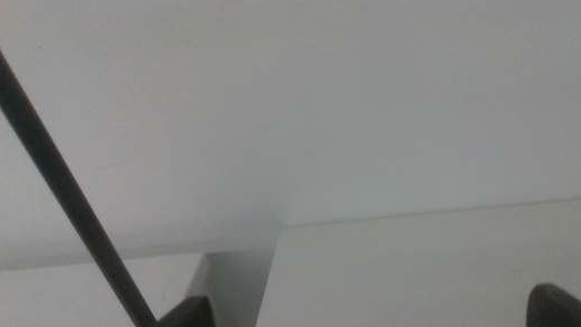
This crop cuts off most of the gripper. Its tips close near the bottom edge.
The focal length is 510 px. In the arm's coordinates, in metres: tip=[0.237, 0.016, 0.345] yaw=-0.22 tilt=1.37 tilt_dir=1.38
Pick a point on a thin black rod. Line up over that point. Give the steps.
Thin black rod: pixel (19, 113)
Going straight down, the gripper lands: below the image
Gap right in the image ≈ -0.220 m
Gap up in the image ≈ 0.222 m
Image right, in the arm's axes = (cos(yaw), sin(yaw)) = (cos(-0.22), sin(-0.22)) = (0.976, -0.218)
Image up, in the arm's axes = (-sin(yaw), cos(yaw)) = (0.218, 0.976)
Move = gap right × image right + gap up × image up = -0.220 × (0.976, -0.218) + 0.222 × (0.218, 0.976) = (-0.166, 0.265) m
Target = tip + move = (0.237, 0.016) + (-0.166, 0.265) = (0.071, 0.281) m
Length of the move = √((-0.166)² + 0.265²) = 0.313 m
Lined up already (within 0.02 m)? 0.313 ≥ 0.02, so no
